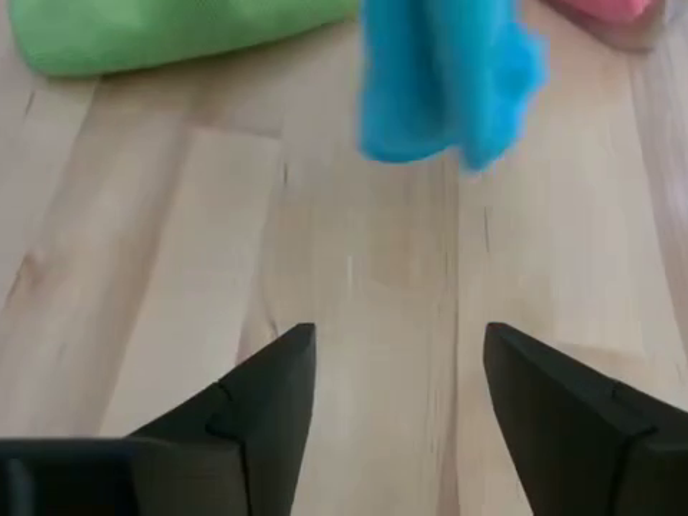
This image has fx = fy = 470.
How far is the blue towel located at (446, 72) from where the picture was taken (metres)? -> 0.129
Is distance camera to point (674, 179) smaller than 0.44 metres? -> Yes
From this vantage point, how far off is point (349, 224) (metres)? -> 0.219
What's the camera's distance to point (247, 218) (metres)? -> 0.214
Give an estimate of the distance between point (108, 72) and the blue towel located at (446, 72). Use metres. -> 0.178
Would you say point (591, 492) is behind point (108, 72), depth-wise, from the camera's view? -> No
Point (495, 235) vs point (48, 392): is the first one nearer the camera? -> No
